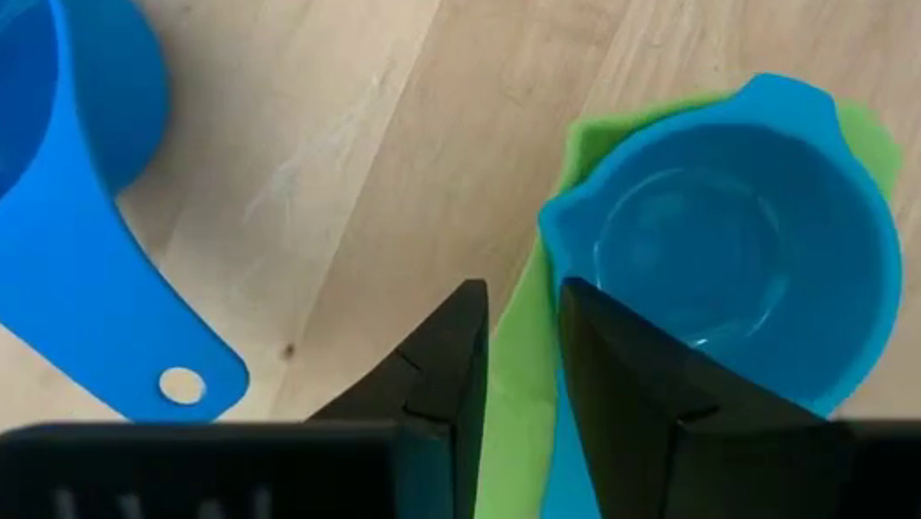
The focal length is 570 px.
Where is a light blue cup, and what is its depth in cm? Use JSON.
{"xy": [725, 224], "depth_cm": 13.3}
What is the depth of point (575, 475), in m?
0.12
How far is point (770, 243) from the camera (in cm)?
13.0
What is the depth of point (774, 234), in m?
0.13
